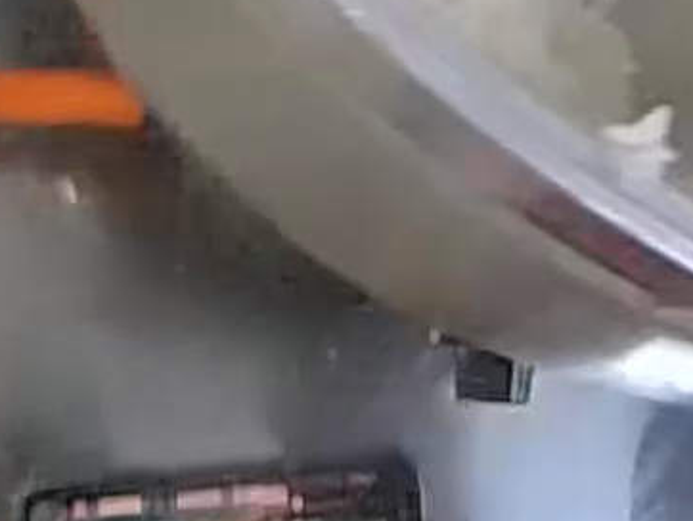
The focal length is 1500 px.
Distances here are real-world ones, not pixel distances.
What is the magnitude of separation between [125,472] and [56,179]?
0.12 m

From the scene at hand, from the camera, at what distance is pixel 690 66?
467mm

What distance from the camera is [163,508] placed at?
601mm

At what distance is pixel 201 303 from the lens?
0.61 metres

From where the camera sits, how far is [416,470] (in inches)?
24.60

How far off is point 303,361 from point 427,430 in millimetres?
59

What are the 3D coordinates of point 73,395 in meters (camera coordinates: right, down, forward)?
(-0.110, 0.054, 0.599)

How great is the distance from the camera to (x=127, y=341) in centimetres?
60.5

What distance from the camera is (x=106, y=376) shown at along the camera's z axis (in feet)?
1.98

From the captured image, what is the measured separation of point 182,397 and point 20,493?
2.95 inches

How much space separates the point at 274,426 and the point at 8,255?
0.13 metres

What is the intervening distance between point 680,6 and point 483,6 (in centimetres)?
14.1

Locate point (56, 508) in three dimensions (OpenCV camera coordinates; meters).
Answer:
(-0.115, 0.099, 0.594)

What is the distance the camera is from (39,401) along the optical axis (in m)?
0.60

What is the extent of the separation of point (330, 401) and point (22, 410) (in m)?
0.12

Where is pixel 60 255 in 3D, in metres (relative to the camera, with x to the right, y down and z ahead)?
(-0.116, -0.002, 0.605)

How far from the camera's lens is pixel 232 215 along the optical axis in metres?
0.61

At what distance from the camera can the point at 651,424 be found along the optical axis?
0.63m
